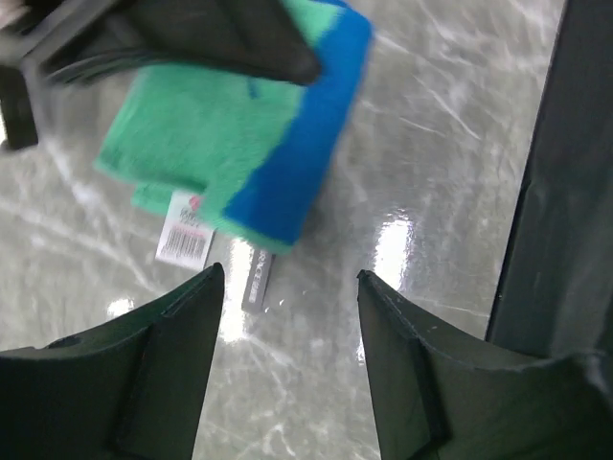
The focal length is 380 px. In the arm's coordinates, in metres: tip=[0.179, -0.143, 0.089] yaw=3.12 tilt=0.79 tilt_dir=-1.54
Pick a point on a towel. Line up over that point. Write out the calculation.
Towel: at (241, 141)
Spot straight below the gripper: (303, 248)
Error right in the picture ≈ -0.034 m
Error up in the picture ≈ 0.062 m
Picture right, in the arm's axes = (cos(yaw), sin(yaw)) = (cos(3.12), sin(3.12)) = (-1.000, 0.022)
Picture up, in the arm's axes = (-sin(yaw), cos(yaw)) = (-0.022, -1.000)
Move = error right · picture right + error up · picture up = -0.034 · (-1.000, 0.022) + 0.062 · (-0.022, -1.000) = (0.033, -0.063) m
Target = tip + move = (0.179, -0.143) + (0.033, -0.063) = (0.212, -0.206) m
Distance to move = √(0.033² + (-0.063)²) = 0.071 m
Lined up before the move (within 0.02 m)? 0.071 ≥ 0.02, so no
